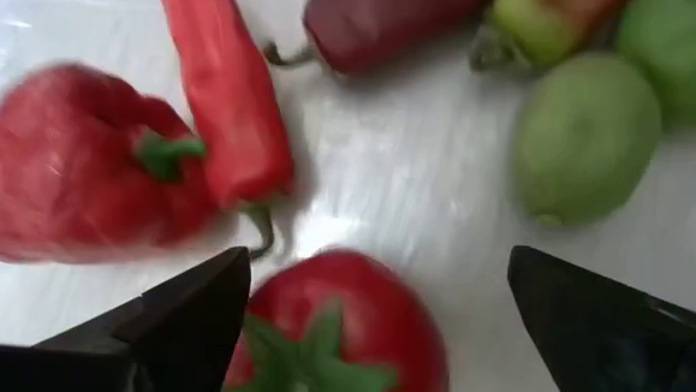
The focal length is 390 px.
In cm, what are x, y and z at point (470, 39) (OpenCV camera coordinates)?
(5.5, -7.0, 17.5)

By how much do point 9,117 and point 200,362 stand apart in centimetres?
10.3

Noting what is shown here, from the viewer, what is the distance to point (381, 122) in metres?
0.173

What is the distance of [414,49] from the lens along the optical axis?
0.177 meters

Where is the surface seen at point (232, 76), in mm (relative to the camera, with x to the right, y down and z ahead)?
(-44, -46, 149)

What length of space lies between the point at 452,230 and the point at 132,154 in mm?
122

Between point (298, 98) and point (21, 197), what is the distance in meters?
0.109

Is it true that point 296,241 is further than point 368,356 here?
Yes

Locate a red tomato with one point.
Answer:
(333,338)

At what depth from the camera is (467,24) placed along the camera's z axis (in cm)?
17.6

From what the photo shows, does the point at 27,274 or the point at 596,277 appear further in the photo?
the point at 27,274

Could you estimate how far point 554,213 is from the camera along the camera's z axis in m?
0.131

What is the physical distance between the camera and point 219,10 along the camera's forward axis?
0.523ft

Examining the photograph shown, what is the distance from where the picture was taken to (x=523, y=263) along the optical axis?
99 mm

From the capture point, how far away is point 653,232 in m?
0.152

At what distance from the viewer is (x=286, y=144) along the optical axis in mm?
142

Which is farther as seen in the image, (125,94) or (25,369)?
(125,94)

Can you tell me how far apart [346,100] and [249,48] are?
0.155 ft
